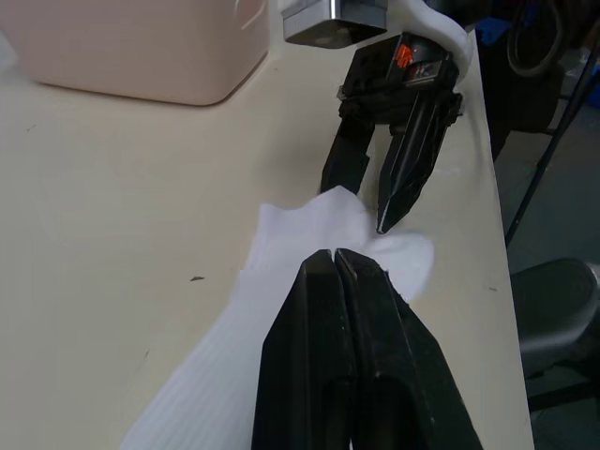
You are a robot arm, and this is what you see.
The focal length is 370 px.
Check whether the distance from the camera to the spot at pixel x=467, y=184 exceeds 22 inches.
no
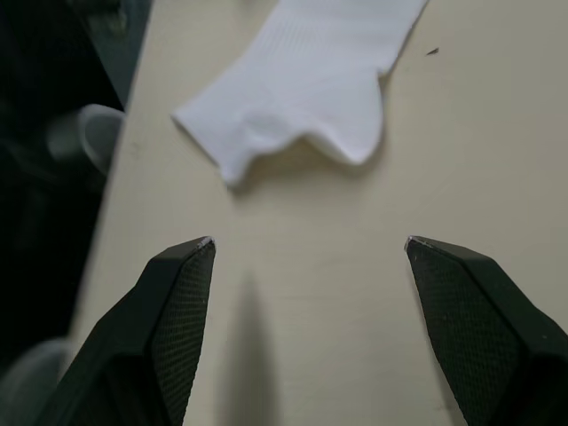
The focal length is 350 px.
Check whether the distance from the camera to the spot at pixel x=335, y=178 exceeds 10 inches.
no
